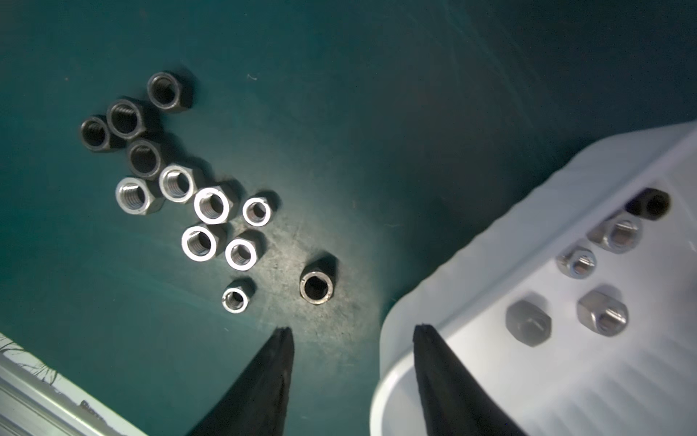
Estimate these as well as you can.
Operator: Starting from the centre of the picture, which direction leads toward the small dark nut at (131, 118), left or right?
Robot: left
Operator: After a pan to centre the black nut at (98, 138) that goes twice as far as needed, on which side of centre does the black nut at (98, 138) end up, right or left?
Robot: right
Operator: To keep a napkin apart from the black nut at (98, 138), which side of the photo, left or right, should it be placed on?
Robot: right
